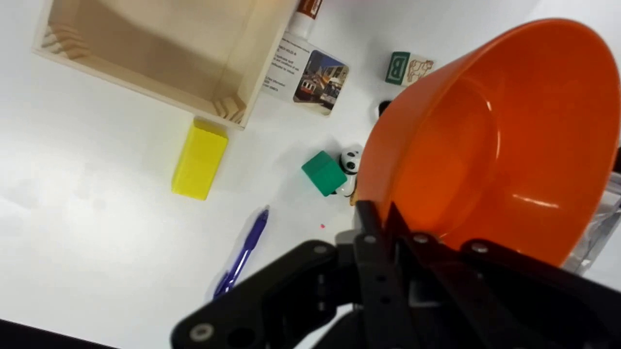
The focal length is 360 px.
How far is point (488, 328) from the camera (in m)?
0.077
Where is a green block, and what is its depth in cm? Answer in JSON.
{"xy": [322, 170], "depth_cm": 34.0}
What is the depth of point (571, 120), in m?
0.191
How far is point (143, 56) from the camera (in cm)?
28.0
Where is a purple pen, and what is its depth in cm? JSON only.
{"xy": [240, 260], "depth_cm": 37.0}
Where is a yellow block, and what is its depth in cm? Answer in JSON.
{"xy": [205, 141], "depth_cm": 29.0}
